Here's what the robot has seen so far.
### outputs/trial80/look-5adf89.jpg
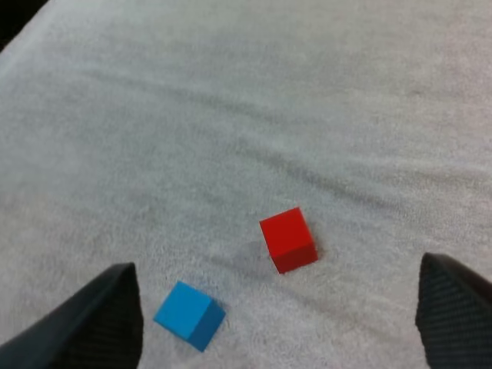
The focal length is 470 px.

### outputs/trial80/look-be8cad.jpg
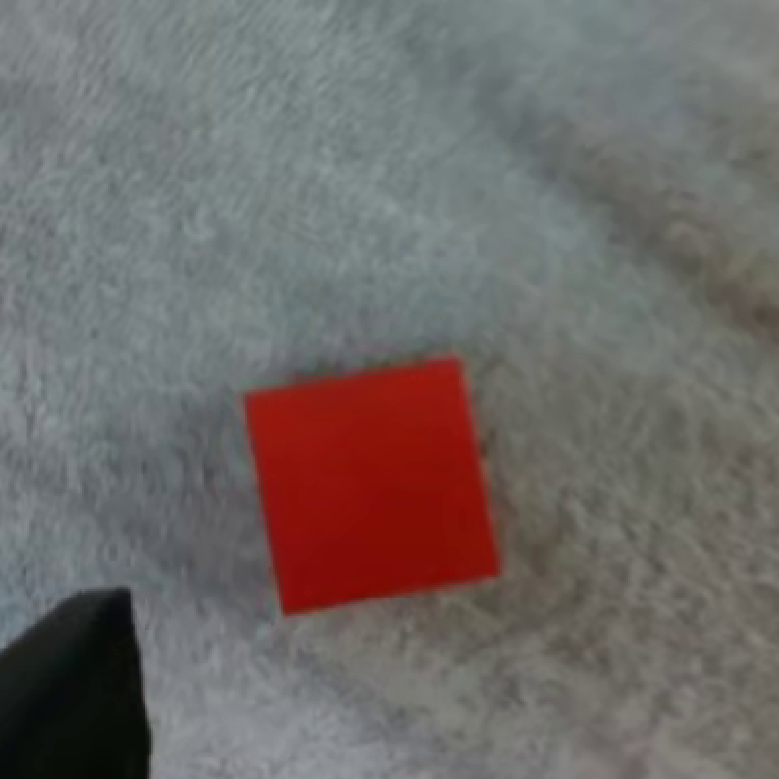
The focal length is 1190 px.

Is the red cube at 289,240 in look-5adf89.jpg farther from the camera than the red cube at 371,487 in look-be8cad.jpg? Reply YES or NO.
YES

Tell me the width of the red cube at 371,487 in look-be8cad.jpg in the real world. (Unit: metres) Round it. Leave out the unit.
0.04

